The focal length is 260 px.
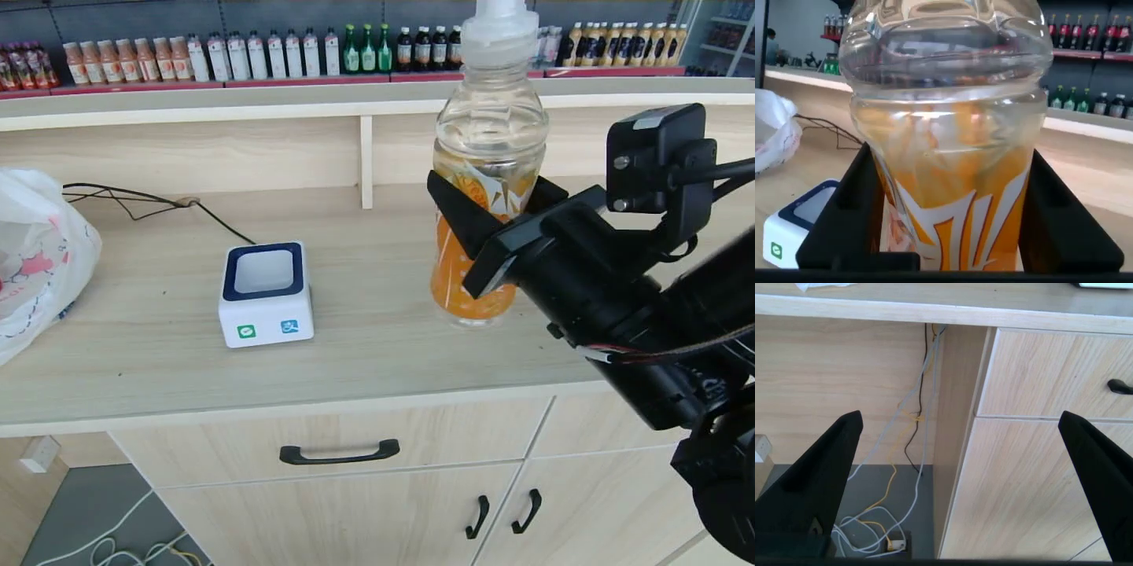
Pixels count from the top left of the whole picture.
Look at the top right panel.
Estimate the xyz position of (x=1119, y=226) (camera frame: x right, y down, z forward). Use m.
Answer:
(0.299, 0.146, 0.460)

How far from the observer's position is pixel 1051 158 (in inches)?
20.95

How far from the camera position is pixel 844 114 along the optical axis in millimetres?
765

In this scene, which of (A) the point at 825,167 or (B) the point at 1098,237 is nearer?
(B) the point at 1098,237

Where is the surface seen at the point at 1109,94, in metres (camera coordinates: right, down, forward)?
(1.016, -0.290, 1.651)

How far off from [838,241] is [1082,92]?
189.7 centimetres

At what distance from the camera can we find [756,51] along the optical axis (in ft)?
2.312

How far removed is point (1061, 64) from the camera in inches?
68.84

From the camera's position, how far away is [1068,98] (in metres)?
1.696

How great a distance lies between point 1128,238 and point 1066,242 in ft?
1.510

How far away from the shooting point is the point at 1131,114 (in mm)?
1524

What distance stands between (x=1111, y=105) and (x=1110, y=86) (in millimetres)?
134

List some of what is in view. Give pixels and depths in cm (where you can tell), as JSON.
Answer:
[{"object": "bottle", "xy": [946, 149]}, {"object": "scanner", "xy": [800, 229], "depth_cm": 27.1}]

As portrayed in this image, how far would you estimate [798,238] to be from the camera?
260 millimetres

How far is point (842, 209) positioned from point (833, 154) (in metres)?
0.605

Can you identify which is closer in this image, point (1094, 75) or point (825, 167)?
point (825, 167)

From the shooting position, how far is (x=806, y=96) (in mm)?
809

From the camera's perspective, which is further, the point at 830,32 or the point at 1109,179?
the point at 830,32
